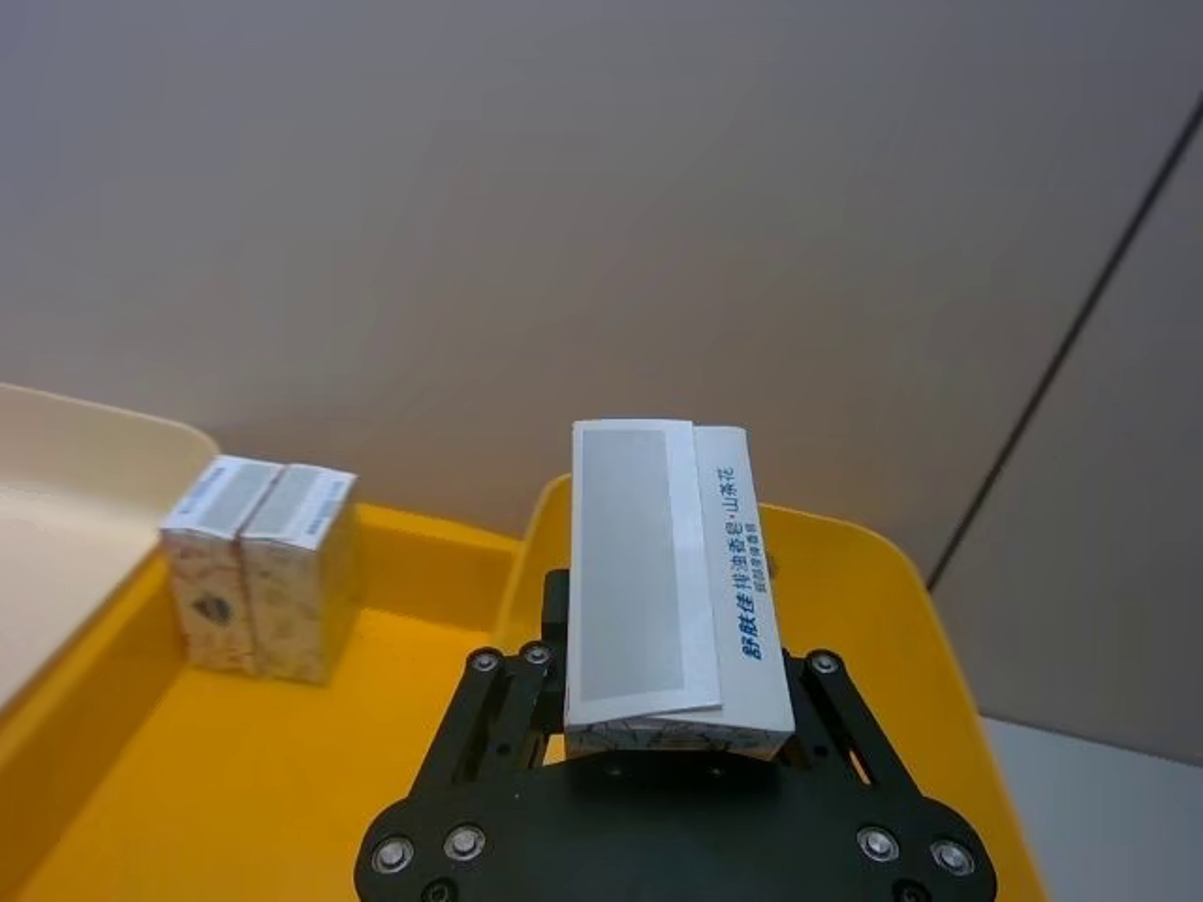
The real-world width of the white carton located at x=673, y=643 is close to 4 cm.
Along the camera's viewing axis, the white carton located at x=673, y=643 is 12 cm out.
